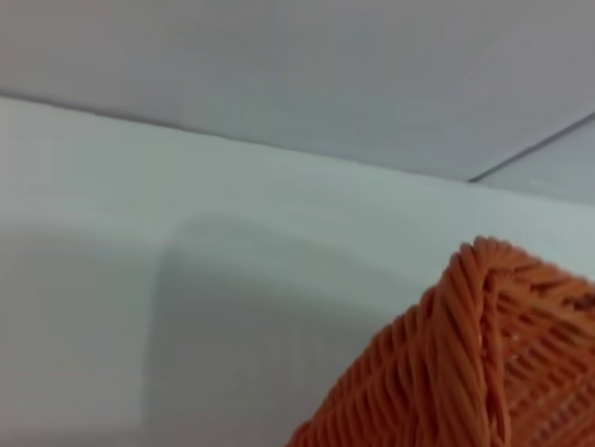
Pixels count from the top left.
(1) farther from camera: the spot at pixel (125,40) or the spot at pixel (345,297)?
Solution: the spot at pixel (345,297)
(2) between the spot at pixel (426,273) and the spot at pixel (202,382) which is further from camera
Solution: the spot at pixel (426,273)
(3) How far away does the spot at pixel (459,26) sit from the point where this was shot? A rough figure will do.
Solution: 0.31 m
